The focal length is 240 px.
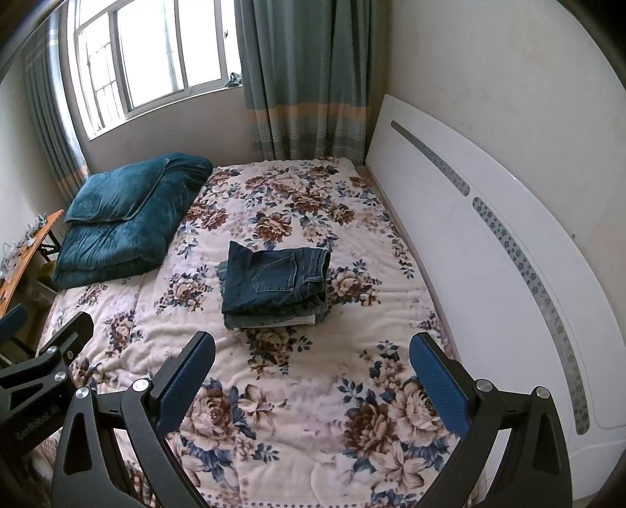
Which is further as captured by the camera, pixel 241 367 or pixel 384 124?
pixel 384 124

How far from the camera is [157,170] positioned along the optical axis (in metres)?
0.958

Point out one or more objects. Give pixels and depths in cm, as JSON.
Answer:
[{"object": "white headboard", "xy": [489, 250], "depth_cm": 53.1}, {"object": "folded denim pants", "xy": [274, 285], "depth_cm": 59.2}]

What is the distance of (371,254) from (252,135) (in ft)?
3.580

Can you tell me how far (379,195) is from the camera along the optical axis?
1153mm

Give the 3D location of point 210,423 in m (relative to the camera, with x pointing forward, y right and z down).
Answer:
(0.494, -0.256, 0.406)

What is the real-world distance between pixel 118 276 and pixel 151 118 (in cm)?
113.7

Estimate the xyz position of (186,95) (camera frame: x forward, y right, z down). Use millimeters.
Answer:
(1199, -850, -1174)

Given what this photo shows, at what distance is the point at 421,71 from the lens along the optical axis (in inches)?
29.87

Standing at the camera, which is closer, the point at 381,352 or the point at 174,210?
the point at 381,352

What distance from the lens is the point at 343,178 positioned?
47.70 inches

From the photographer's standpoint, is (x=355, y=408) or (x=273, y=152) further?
(x=273, y=152)

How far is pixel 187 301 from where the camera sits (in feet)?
2.445

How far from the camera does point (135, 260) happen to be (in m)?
0.791

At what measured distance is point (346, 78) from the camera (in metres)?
1.064

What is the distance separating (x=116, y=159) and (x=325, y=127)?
1.610 m

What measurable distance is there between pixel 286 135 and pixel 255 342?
126.5 centimetres

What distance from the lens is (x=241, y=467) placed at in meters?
0.421
